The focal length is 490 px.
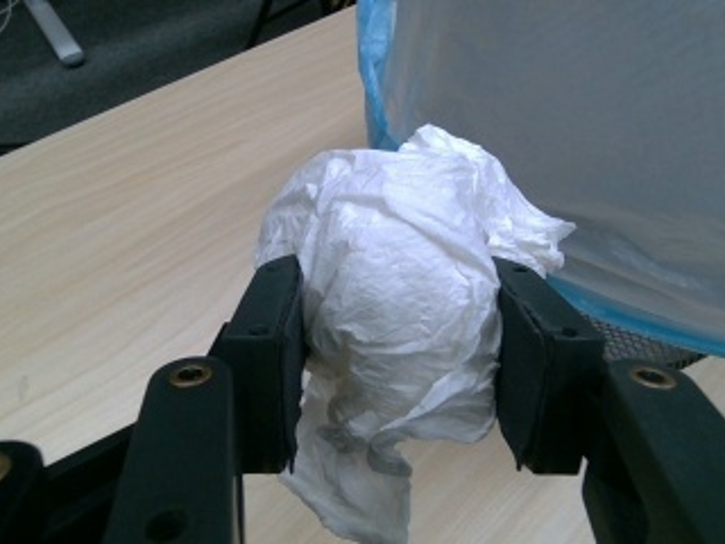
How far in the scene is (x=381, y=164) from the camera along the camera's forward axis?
0.104 meters

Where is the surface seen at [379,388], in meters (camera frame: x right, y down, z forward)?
(0.003, 0.021, 0.089)

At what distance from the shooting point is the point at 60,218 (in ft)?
1.239

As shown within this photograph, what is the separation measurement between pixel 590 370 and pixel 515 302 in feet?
0.053

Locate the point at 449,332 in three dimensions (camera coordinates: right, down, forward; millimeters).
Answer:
(15, 11, 87)

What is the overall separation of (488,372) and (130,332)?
11.71 inches

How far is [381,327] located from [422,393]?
0.014 metres

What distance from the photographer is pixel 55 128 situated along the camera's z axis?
4.440 ft

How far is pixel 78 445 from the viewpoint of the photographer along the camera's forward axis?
28.4 cm

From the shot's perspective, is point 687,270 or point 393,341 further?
point 687,270

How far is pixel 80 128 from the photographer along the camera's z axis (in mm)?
438

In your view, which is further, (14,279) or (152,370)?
(14,279)

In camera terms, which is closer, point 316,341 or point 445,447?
point 316,341

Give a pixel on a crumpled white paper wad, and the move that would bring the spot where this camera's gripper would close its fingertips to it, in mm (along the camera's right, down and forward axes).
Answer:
[399, 304], offset (-1, -1, -26)

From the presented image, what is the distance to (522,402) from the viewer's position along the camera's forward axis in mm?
82

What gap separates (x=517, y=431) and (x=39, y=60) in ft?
6.307

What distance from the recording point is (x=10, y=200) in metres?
0.386

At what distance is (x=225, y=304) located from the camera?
34.2cm
